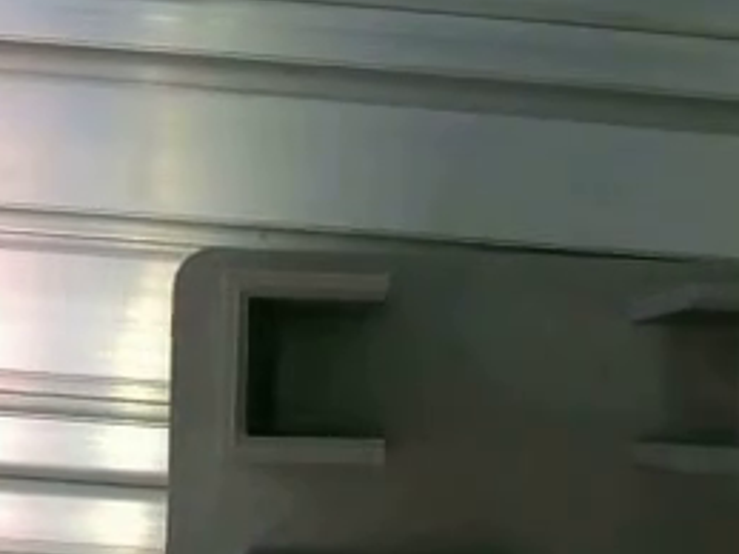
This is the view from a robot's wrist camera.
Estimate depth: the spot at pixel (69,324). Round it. 27 centimetres
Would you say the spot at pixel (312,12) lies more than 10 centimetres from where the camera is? yes
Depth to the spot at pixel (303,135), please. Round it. 27 centimetres
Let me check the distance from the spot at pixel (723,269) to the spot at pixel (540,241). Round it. 4 centimetres
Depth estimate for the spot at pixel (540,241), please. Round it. 27 centimetres
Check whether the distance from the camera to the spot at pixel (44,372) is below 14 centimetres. no
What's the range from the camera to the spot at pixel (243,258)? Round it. 26 centimetres
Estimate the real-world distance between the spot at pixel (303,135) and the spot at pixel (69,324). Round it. 7 centimetres
